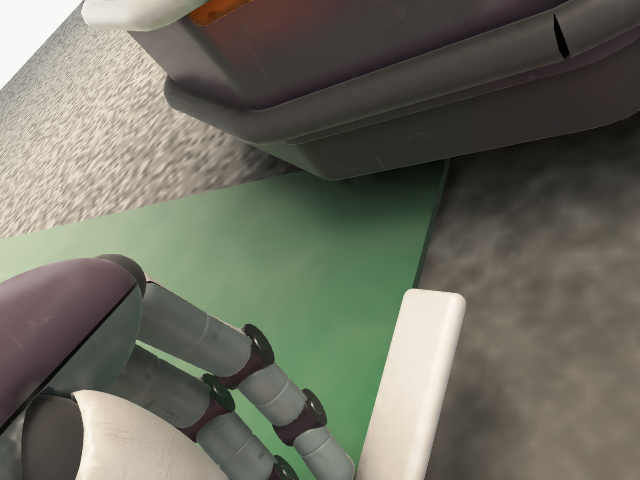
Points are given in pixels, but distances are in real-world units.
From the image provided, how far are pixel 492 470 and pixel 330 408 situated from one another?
0.263 ft

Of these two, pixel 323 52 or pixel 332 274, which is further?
pixel 332 274

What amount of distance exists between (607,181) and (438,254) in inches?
3.36

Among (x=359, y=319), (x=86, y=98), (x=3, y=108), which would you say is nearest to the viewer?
(x=359, y=319)

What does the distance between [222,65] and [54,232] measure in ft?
1.625

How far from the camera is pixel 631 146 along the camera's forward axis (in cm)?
24.4

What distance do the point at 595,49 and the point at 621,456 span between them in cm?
14.2

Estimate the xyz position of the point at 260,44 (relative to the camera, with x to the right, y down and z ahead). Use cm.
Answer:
(-2.7, -8.8, 23.3)

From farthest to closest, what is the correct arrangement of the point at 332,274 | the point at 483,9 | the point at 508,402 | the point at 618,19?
the point at 332,274
the point at 508,402
the point at 483,9
the point at 618,19

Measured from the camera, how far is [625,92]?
0.668 feet

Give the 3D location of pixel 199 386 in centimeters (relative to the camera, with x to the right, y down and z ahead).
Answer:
(-3.8, 4.6, 16.4)

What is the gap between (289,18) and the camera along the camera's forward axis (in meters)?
0.216

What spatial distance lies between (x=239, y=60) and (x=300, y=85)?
3.1 centimetres

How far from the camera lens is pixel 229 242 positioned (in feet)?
1.289

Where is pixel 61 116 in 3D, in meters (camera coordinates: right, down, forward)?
(-0.553, -0.264, 1.111)

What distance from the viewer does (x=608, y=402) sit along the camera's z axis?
18.6 cm

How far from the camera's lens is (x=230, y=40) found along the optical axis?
0.236 m

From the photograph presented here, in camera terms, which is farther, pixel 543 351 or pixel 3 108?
pixel 3 108

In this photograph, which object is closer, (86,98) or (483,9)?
(483,9)

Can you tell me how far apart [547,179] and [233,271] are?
0.692 feet

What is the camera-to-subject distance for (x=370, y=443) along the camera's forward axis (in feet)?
0.591

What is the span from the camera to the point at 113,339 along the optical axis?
0.326ft

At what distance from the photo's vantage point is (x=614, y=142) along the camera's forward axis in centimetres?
25.1
